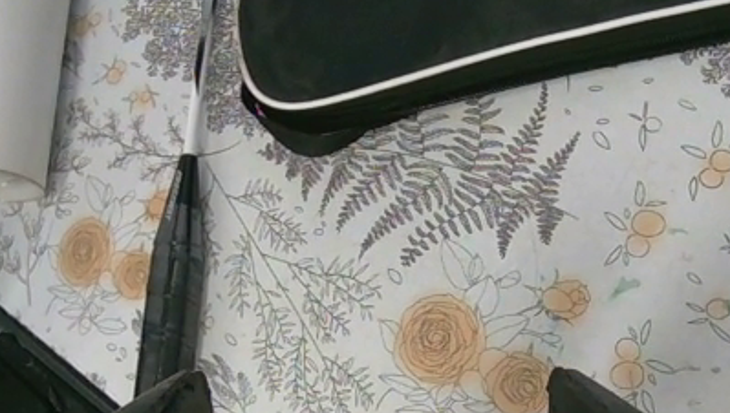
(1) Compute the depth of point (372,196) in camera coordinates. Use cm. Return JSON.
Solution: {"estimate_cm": 37.1}
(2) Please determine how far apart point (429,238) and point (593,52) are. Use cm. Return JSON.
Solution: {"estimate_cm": 10.3}
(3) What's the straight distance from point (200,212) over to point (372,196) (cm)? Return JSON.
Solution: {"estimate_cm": 9.4}
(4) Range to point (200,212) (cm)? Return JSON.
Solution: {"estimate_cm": 40.5}
